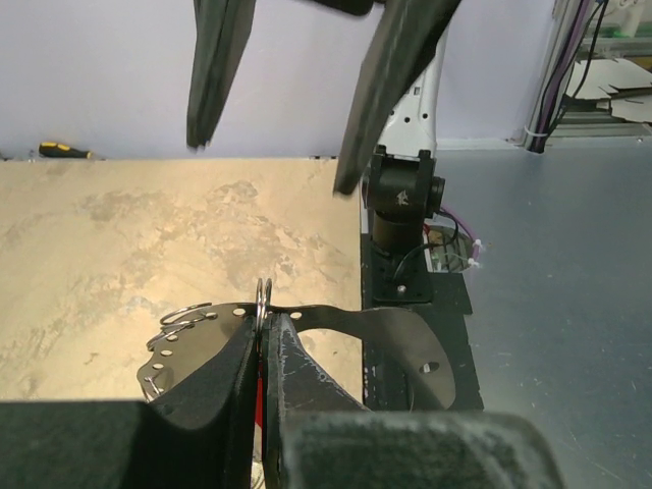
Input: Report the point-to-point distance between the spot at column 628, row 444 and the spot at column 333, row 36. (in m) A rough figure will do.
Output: ~0.63 m
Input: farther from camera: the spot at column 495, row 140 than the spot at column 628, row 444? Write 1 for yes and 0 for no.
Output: 1
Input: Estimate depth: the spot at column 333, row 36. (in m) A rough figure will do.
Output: ~0.69 m
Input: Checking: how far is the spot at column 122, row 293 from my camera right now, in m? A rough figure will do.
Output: ~0.55 m
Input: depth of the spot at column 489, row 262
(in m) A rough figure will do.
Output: ~0.58 m
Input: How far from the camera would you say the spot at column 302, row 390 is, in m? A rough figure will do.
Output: ~0.09 m
